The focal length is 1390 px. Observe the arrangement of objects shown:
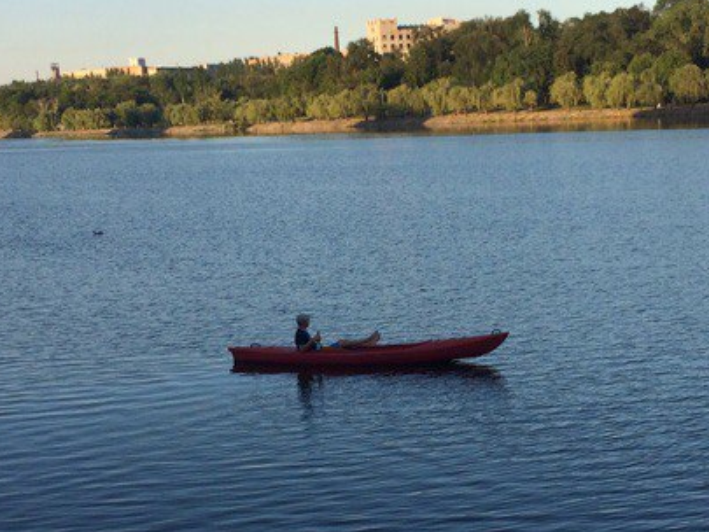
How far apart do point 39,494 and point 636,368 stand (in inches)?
644

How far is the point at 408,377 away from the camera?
3598cm

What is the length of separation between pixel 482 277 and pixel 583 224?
22.6 m

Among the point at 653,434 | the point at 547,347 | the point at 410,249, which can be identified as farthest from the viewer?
the point at 410,249

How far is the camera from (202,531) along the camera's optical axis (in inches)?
869

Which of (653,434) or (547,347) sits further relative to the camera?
(547,347)

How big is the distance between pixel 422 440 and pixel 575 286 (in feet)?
78.6

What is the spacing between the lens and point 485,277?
55.9 meters

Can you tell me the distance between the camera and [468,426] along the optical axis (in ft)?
97.0

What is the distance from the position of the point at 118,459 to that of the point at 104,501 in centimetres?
315

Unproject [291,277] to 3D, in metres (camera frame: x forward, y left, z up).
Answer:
(58.93, 2.66, -0.50)

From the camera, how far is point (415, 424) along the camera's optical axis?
30.3m

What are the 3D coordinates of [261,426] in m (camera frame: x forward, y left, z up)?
(30.12, 2.01, -3.48)

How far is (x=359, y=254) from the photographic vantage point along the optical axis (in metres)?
67.7

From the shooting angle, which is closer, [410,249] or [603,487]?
[603,487]

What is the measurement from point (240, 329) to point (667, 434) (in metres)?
19.7

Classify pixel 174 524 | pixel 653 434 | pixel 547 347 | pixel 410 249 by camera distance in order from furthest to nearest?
1. pixel 410 249
2. pixel 547 347
3. pixel 653 434
4. pixel 174 524

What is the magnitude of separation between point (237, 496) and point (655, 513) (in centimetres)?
719

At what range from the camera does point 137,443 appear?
28.4 metres

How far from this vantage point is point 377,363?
119 ft

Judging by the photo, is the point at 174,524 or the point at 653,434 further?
the point at 653,434

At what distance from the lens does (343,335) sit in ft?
147

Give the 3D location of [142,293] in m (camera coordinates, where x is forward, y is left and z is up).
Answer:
(53.82, 8.17, -1.07)
